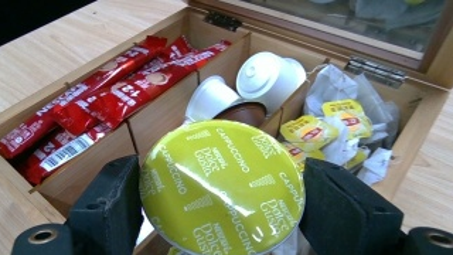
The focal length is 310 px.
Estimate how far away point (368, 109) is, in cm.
21.3
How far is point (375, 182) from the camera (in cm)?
15.4
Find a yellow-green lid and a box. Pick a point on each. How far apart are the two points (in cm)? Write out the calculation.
Yellow-green lid: at (222, 190), depth: about 8.5 cm
Box: at (276, 31), depth: about 24.1 cm
Offset in the image plane: about 12.8 cm
Depth offset = 24.1 - 8.5 = 15.6 cm
Total distance = sqrt(offset in the image plane^2 + depth offset^2) = sqrt(12.8^2 + 15.6^2) = 20.2 cm
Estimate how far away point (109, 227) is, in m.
0.068
